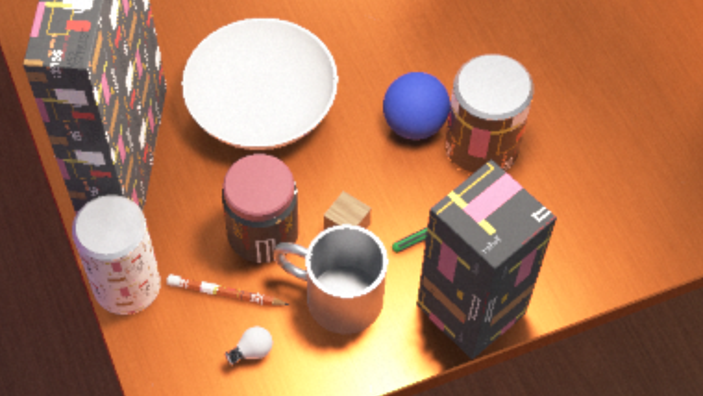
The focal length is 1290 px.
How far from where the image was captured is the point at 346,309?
1.175 m

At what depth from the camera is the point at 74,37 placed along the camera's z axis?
1.023 meters

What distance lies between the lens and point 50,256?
196.5cm

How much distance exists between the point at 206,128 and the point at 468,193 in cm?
31.8

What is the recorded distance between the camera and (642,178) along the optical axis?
1.311 metres

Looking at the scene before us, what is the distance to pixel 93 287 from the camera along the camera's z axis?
3.925 ft

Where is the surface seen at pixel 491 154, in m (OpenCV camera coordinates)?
(0.133, -0.041, 1.268)

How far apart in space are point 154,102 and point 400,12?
293mm

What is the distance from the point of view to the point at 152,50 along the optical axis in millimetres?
1265

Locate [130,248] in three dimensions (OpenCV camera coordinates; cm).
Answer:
(-19.5, 4.4, 112.8)

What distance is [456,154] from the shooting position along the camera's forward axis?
4.241 ft

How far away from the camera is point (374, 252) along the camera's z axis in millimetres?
1201
